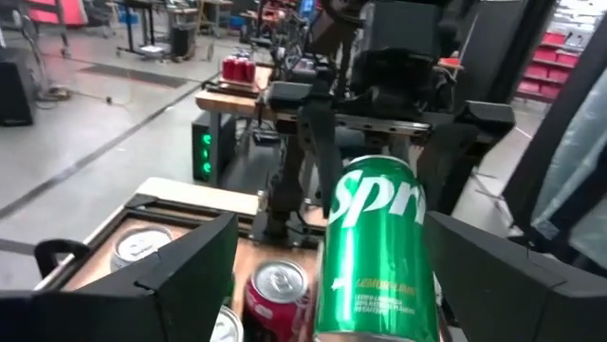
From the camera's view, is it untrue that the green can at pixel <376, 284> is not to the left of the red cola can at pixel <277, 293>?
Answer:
no
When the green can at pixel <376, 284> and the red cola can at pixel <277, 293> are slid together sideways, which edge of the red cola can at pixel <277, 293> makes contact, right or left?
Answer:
right
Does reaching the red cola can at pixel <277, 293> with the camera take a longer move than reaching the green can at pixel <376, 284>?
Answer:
yes
